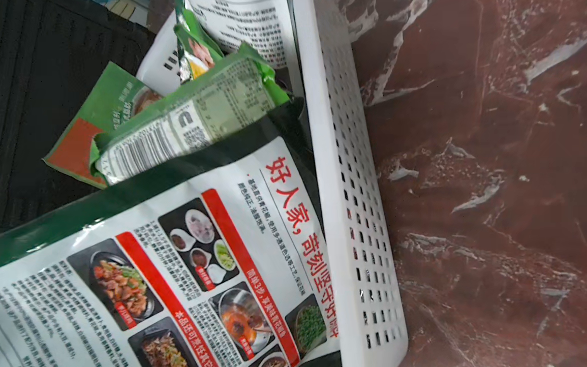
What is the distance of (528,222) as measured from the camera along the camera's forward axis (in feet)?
0.60

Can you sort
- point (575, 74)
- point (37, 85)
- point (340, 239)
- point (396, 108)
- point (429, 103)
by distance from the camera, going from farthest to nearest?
point (37, 85), point (396, 108), point (429, 103), point (575, 74), point (340, 239)

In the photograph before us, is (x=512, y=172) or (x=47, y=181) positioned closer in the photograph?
(x=512, y=172)

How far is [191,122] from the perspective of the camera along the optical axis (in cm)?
19.3

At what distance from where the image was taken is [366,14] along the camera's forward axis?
313mm

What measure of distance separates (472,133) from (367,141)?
0.261ft

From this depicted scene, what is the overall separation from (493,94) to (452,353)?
15.9 cm

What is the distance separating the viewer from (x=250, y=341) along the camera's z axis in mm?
198

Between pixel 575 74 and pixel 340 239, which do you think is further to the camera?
pixel 575 74

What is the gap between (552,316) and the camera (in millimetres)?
166

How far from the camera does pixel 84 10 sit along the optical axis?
58.2cm

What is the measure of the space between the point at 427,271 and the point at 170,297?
0.16 metres

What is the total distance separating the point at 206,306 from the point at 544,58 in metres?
0.24

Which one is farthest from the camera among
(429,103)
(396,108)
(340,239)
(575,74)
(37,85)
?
(37,85)

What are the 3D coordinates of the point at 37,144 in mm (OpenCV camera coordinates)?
(-360, -48, 547)

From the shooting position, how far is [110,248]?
17.9 cm

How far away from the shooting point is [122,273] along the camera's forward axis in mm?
184

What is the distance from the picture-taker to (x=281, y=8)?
196 mm

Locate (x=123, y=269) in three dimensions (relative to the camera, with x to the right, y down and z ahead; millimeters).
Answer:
(-85, 41, 184)

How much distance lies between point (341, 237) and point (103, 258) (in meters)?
0.12

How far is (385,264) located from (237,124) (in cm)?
12.5

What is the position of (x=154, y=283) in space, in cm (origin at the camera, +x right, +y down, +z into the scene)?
(-7.1, 4.9, 18.6)

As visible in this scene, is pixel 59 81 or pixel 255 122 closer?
pixel 255 122
